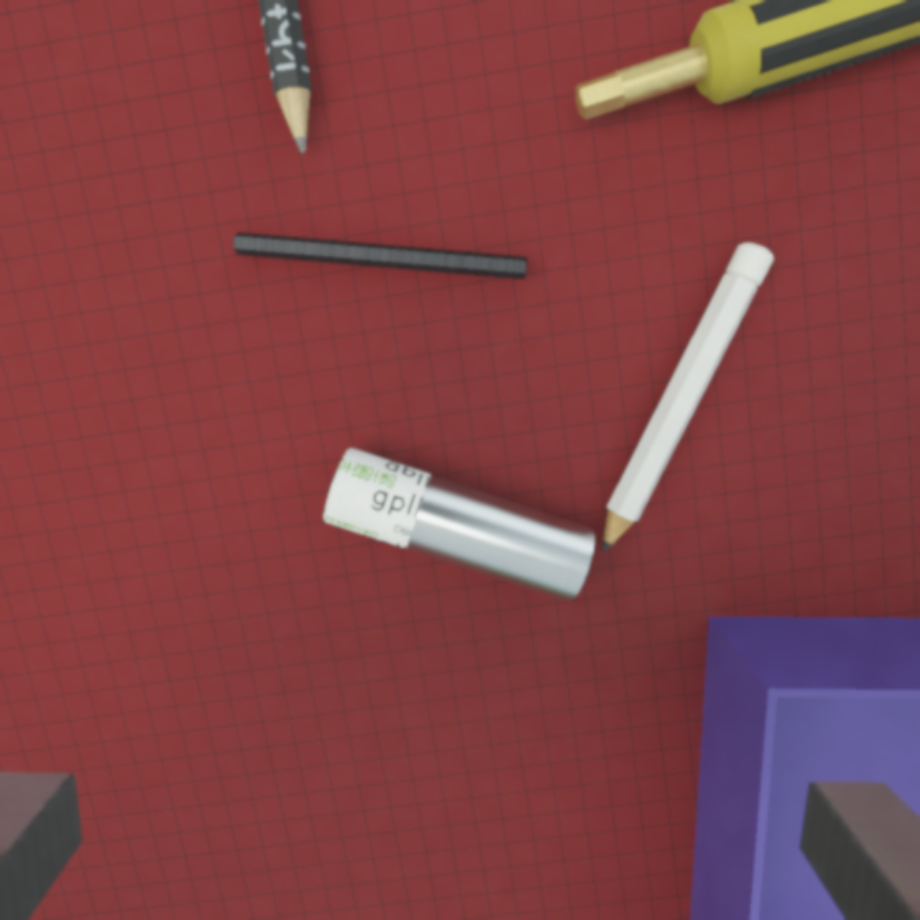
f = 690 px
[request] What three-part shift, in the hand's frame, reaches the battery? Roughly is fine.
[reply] Right: 0cm; up: 1cm; forward: 9cm
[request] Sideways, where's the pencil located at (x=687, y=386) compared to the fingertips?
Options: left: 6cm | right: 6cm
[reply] right: 6cm
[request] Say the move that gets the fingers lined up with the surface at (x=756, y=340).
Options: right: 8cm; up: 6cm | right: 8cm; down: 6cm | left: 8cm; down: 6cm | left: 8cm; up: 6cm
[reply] right: 8cm; up: 6cm
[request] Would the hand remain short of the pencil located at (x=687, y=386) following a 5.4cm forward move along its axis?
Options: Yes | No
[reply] Yes
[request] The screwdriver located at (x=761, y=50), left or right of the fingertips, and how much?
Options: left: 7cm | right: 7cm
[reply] right: 7cm
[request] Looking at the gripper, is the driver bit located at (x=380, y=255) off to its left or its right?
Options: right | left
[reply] left
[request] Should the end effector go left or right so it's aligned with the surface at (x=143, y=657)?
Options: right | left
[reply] left
